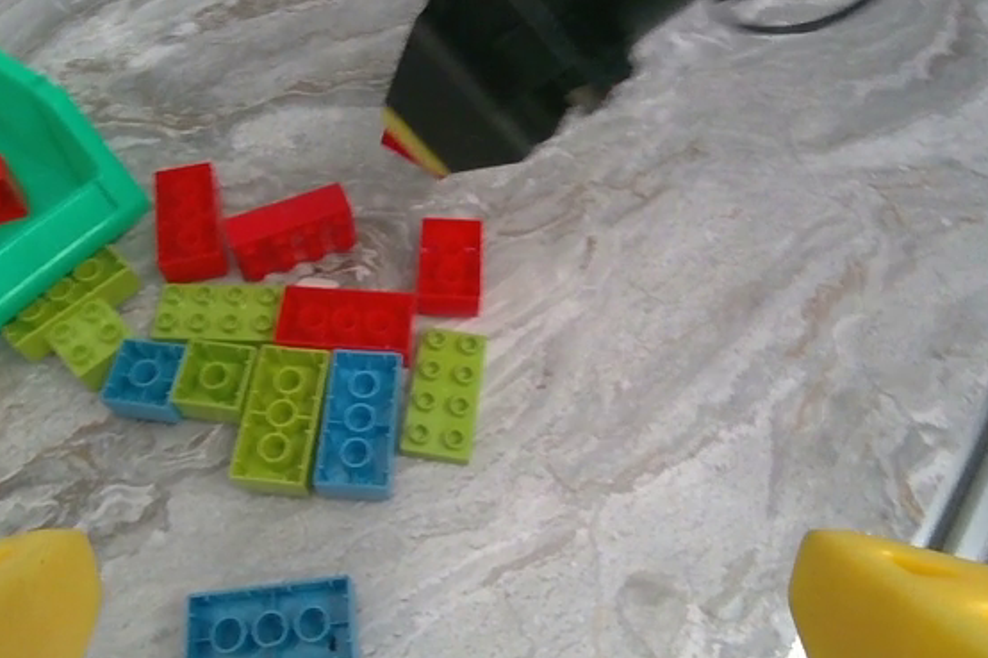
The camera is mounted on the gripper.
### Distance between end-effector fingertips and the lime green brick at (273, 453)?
0.230 meters

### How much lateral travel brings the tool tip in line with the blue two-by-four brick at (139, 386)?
Left 0.136 meters

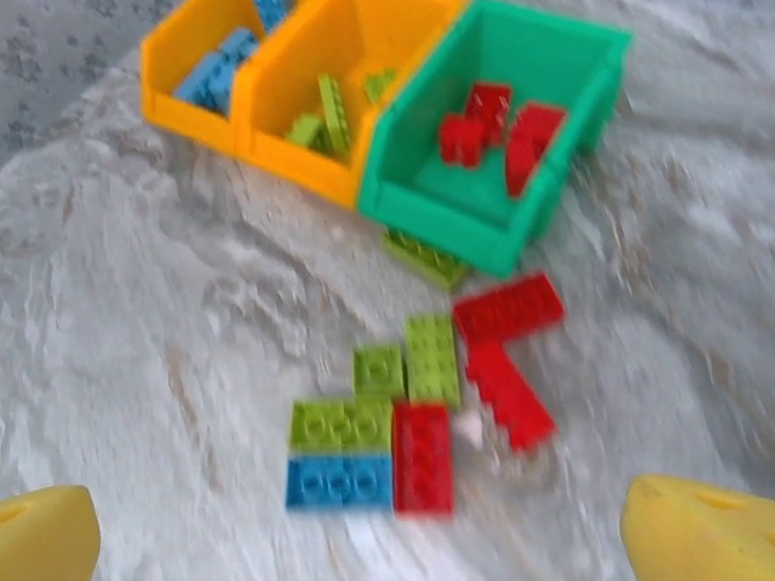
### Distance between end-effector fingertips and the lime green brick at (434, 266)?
0.305 meters

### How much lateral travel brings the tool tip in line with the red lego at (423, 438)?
Right 0.041 meters

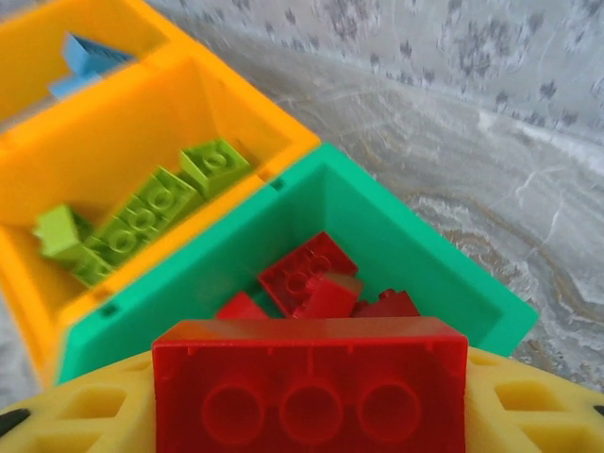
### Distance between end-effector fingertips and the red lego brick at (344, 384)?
0.029 meters

